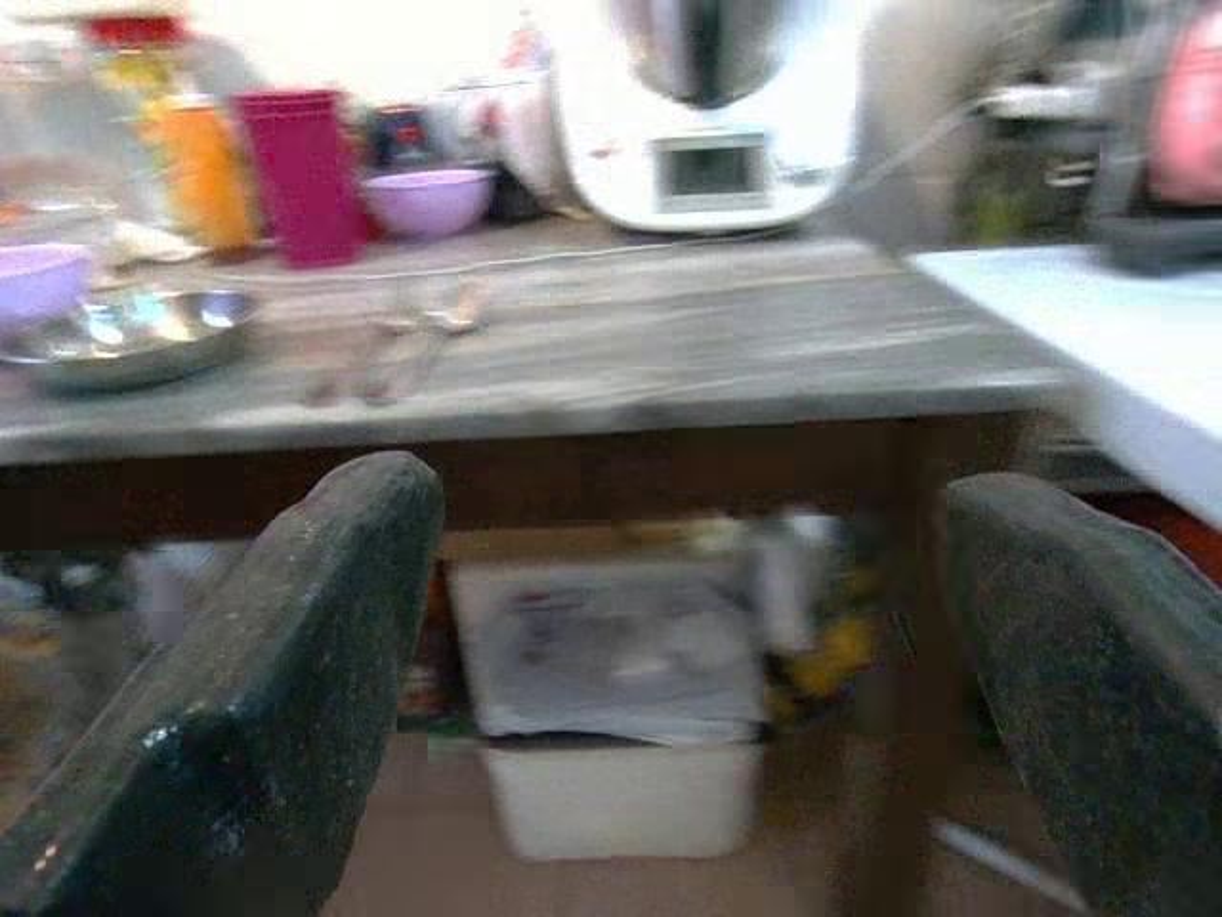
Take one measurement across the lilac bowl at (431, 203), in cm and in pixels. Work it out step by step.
Physical size ≈ 13.4 cm
Opposite edges: (371, 209), (489, 199)
Apparent size = √((489 − 371)² + (209 − 199)²) = 118 px
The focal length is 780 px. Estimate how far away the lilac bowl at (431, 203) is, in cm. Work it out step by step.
Depth = focal length × physical size ÷ apparent size = 780 × 13.4 ÷ 118 = 88.6 cm
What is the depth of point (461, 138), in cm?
93.6
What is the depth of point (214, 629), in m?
0.064
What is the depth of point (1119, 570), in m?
0.071
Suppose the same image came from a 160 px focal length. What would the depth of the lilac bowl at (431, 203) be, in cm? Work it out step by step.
Depth = focal length × physical size ÷ apparent size = 160 × 13.4 ÷ 118 = 18.2 cm
